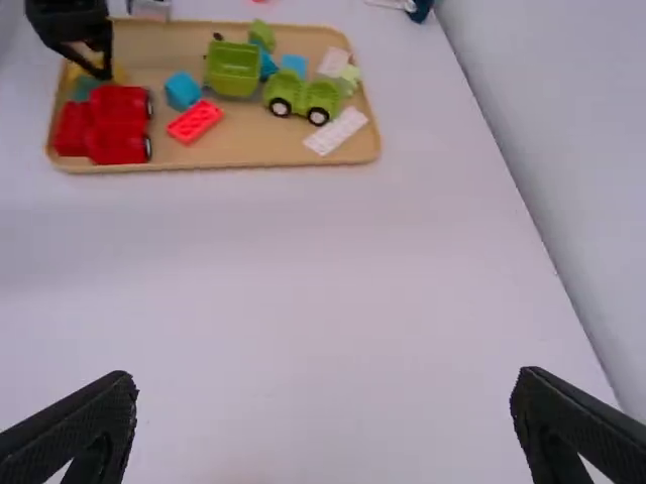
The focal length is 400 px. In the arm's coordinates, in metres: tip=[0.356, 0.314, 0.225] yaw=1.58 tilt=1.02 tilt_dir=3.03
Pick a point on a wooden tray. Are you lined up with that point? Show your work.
Wooden tray: pixel (249, 138)
Spot straight below the gripper: (271, 460)
Error right in the picture: about -0.047 m
Error up in the picture: about 0.342 m
Picture right, in the arm's axes = (cos(yaw), sin(yaw)) = (cos(1.58), sin(1.58)) = (-0.009, 1.000)
Picture up, in the arm's axes = (-sin(yaw), cos(yaw)) = (-1.000, -0.009)
Move = error right * picture right + error up * picture up = -0.047 * (-0.009, 1.000) + 0.342 * (-1.000, -0.009) = (-0.342, -0.050) m
Goal = tip + move = (0.356, 0.314) + (-0.342, -0.050) = (0.014, 0.264) m
Distance to move = sqrt((-0.342)^2 + (-0.050)^2) = 0.346 m
Lined up (within 0.02 m)? 0.346 >= 0.02, so no
